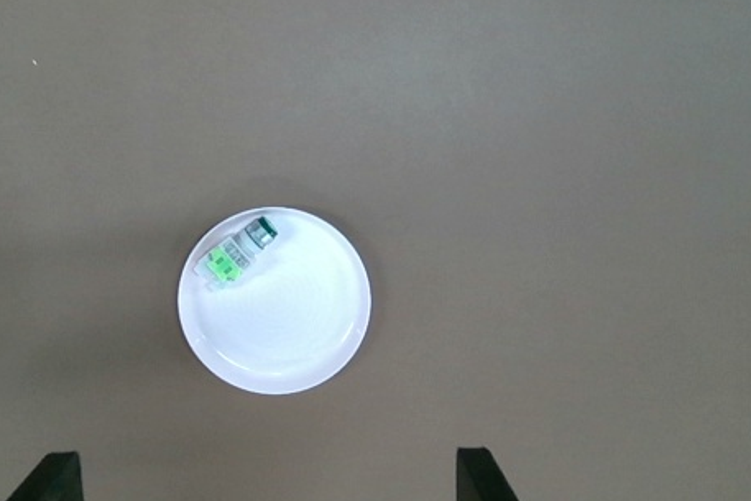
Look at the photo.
[request] How wide must the gripper open to fit around the plate located at 276,334 in inches? Round it. Return JSON.
[reply] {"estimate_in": 7}
[request] Compute the depth of the plate located at 276,334 in camera coordinates. (Unit: inches) Round it. Return JSON.
[reply] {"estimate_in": 25}
